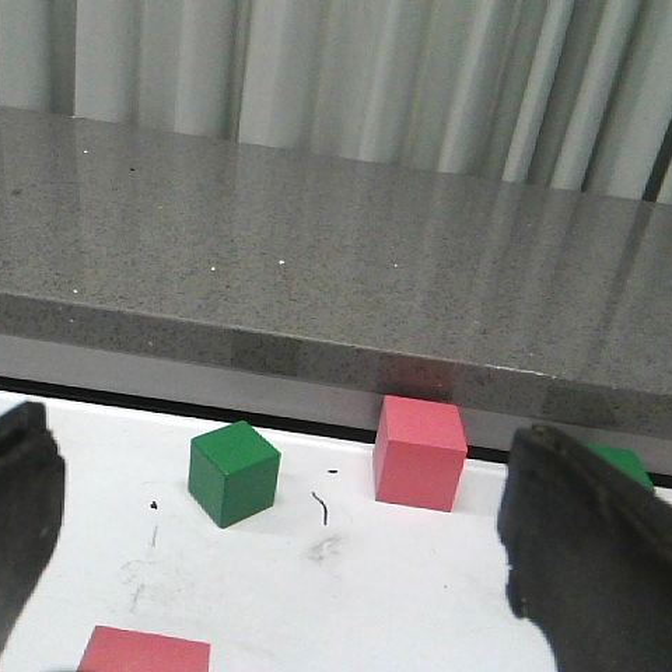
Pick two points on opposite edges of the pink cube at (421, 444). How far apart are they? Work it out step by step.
Real size ≈ 8.1 cm
Endpoints: (412, 504), (428, 402)
Size in pixels = sqrt((428 - 412)^2 + (504 - 402)^2) = 103 px
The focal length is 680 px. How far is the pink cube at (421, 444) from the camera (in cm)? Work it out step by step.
Distance from the camera = focal length * real size / size in pixels = 680 * 8.1 / 103 = 53.5 cm
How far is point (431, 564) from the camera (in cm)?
48.6
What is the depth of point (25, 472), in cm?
8.9
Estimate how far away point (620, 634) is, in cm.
7.8
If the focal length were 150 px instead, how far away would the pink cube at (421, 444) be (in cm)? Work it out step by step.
Distance from the camera = focal length * real size / size in pixels = 150 * 8.1 / 103 = 11.8 cm
